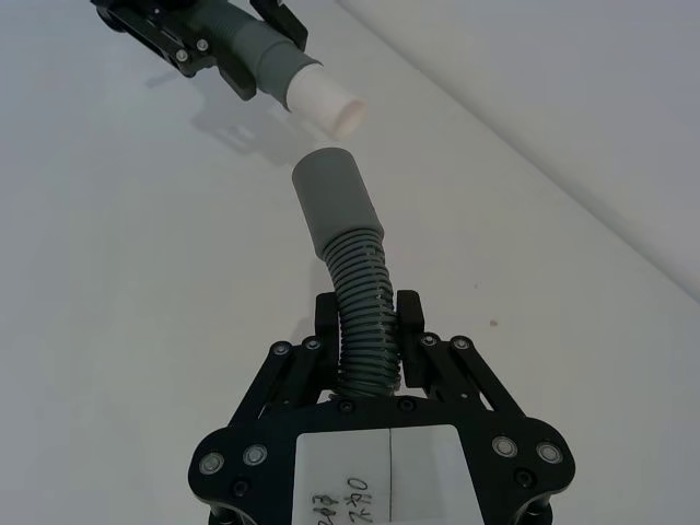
> Of point (502, 36) and point (421, 415), is the latter farther from the camera?
No.
> Of point (596, 68) and point (592, 483), is the latter farther from the camera?
No.
> Of point (522, 348) and point (149, 482), is the latter farther from the camera?
No.
